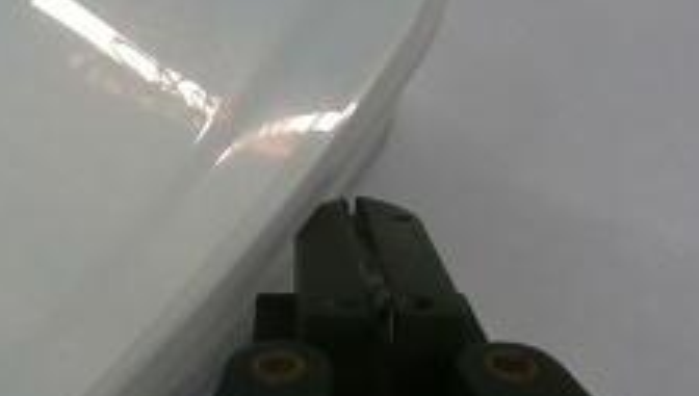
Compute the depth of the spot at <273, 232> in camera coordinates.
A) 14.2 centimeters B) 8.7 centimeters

A)

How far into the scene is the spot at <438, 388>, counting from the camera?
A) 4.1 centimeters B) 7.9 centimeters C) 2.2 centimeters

B)

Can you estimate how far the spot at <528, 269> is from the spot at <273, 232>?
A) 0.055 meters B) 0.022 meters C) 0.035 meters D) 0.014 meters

A)

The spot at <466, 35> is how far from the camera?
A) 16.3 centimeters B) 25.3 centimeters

A)

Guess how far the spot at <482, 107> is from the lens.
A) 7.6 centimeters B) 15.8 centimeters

B)

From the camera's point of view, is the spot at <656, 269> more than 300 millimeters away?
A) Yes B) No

B)

